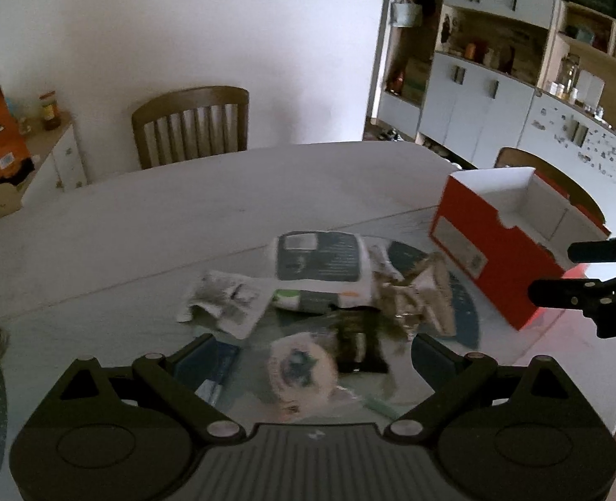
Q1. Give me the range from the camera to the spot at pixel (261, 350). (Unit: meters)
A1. 0.292 m

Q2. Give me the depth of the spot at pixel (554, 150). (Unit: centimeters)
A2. 145.0 cm

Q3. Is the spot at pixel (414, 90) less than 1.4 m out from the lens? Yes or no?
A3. no

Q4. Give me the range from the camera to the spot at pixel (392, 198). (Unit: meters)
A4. 0.526 m

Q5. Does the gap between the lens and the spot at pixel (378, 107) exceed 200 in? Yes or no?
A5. no

